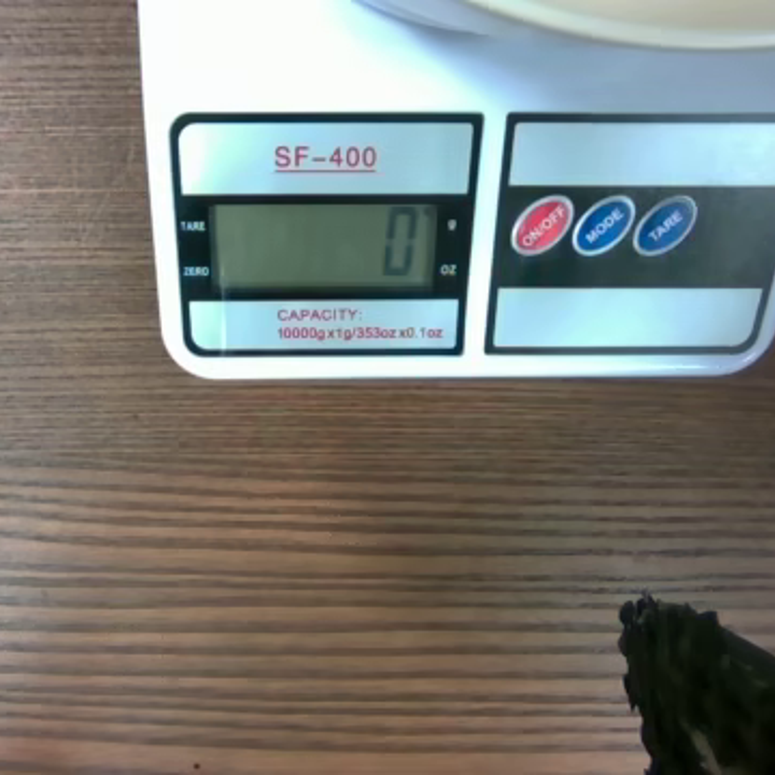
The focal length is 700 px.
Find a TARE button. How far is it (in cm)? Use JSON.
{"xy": [668, 224], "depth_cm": 16.1}
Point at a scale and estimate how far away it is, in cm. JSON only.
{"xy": [461, 205], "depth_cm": 15.8}
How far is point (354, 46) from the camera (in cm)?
14.6
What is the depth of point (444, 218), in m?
0.16
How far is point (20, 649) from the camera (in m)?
0.21
